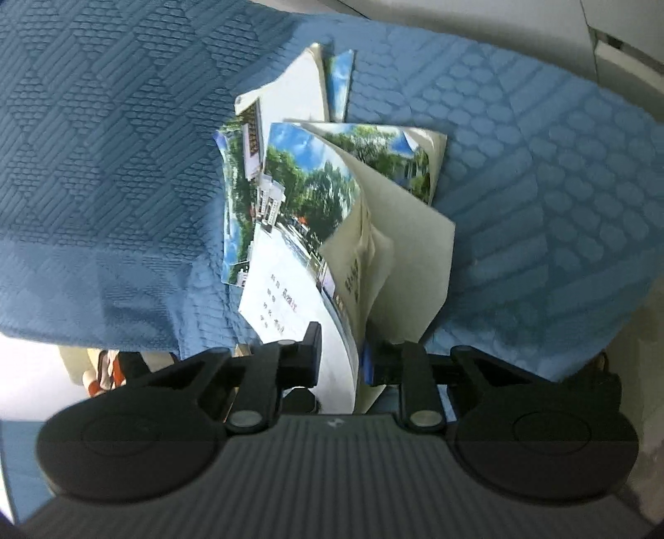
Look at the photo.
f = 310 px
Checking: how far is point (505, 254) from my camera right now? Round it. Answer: 13 cm
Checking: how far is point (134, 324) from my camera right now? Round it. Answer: 55 cm
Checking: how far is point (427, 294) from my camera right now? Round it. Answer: 15 cm
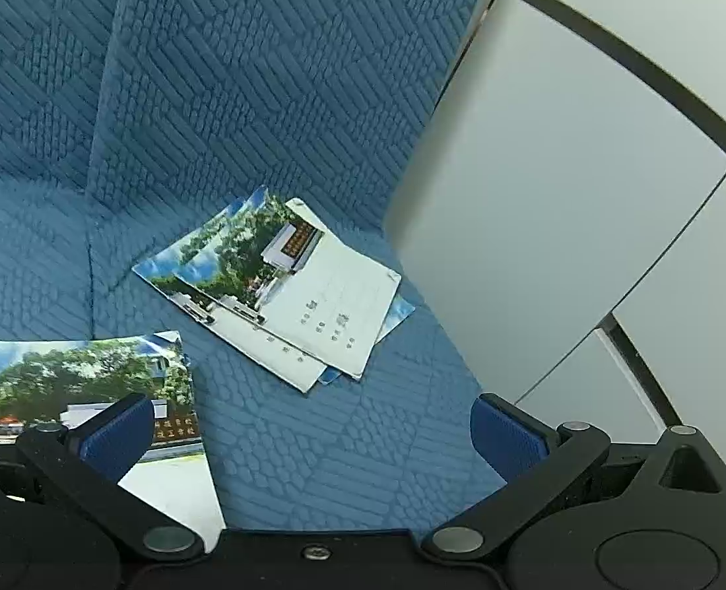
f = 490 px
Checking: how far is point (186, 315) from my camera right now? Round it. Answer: 42 cm
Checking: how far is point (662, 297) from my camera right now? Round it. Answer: 43 cm
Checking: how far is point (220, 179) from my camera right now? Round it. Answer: 51 cm
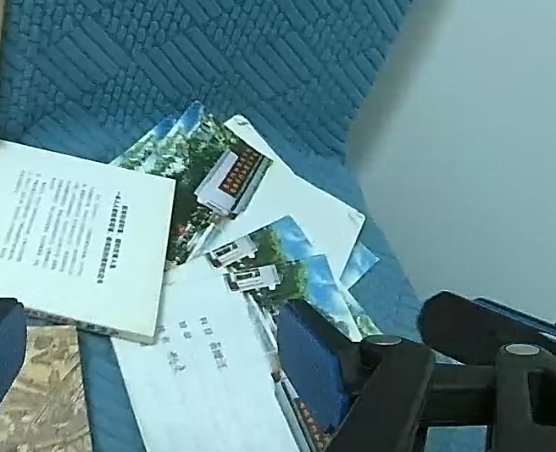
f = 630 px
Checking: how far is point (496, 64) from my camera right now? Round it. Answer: 59 cm
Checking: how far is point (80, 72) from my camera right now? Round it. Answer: 49 cm
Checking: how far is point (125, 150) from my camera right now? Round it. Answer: 54 cm
